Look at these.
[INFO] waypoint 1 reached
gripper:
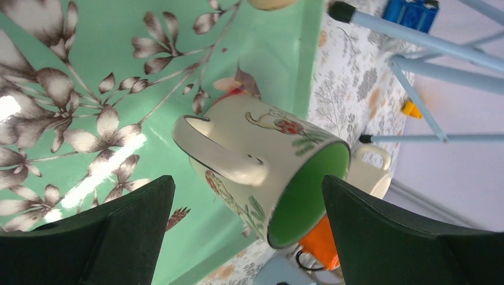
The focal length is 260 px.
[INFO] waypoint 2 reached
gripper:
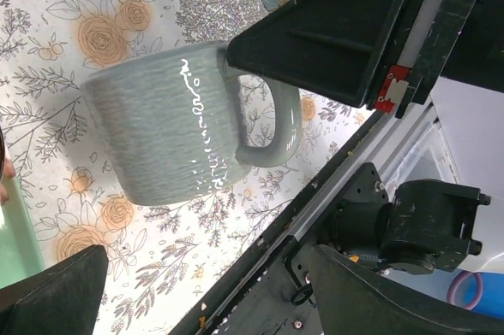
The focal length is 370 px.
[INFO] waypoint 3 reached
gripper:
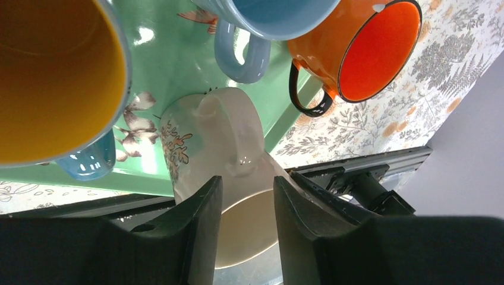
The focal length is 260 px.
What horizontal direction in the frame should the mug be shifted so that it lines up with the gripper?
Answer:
right
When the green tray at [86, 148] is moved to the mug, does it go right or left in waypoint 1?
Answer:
right
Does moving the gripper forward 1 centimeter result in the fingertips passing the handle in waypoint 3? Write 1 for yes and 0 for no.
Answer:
0
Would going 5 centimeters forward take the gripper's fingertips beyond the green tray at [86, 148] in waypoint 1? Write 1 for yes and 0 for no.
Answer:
1
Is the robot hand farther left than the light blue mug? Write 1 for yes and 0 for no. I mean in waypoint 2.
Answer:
0
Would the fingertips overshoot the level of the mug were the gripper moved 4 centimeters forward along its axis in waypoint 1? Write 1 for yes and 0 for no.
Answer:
1
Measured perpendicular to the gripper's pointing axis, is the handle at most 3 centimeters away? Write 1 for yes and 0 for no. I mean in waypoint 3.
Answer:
1
